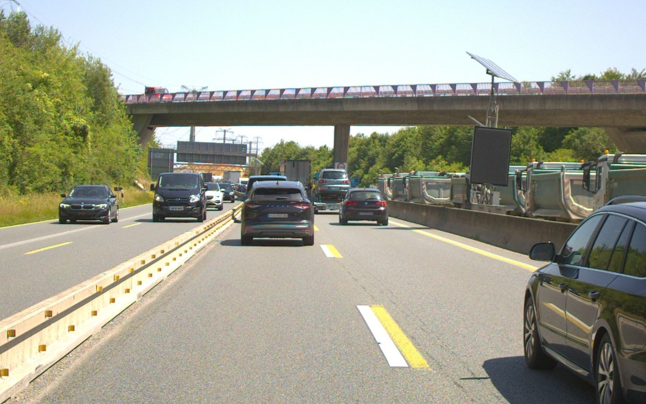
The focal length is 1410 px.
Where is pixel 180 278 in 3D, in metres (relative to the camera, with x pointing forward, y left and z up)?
(21.92, 2.22, -1.18)

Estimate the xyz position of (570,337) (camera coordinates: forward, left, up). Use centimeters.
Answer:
(1042, -182, -99)

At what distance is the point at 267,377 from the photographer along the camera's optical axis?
11.0m

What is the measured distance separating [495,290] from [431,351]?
755 centimetres

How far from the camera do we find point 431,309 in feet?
57.0

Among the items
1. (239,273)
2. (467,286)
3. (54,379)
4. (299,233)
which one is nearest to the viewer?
(54,379)

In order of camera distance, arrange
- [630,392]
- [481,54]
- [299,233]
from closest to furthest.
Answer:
[630,392], [299,233], [481,54]

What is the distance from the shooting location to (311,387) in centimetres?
1048

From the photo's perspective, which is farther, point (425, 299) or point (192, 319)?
point (425, 299)

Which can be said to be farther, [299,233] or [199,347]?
[299,233]

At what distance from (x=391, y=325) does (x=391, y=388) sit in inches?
185

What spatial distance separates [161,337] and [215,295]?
5.13 metres

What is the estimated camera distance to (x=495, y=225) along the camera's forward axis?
41.4 m

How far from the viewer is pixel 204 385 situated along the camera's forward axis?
10.5m

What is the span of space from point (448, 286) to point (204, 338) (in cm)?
815

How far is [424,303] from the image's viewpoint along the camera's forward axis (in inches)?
718

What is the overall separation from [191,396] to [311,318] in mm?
6005

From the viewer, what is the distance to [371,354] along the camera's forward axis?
12.7 metres

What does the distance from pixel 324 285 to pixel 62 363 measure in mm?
10034

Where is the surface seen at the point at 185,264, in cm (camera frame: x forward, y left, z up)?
(2366, 232, -103)

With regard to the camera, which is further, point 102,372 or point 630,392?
point 102,372

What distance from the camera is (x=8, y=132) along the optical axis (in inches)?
2461

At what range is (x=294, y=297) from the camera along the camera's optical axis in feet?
61.7
